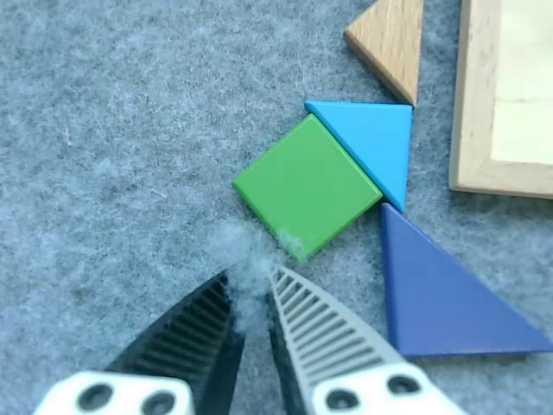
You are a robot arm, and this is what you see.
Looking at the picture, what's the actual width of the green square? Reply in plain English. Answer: The green square is approximately 0.034 m in width.
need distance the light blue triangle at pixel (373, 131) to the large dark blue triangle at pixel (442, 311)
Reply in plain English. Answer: The distance of the light blue triangle at pixel (373, 131) from the large dark blue triangle at pixel (442, 311) is about 0.057 m.
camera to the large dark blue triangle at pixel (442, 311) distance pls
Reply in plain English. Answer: The z-distance from the camera to the large dark blue triangle at pixel (442, 311) is 0.115 m.
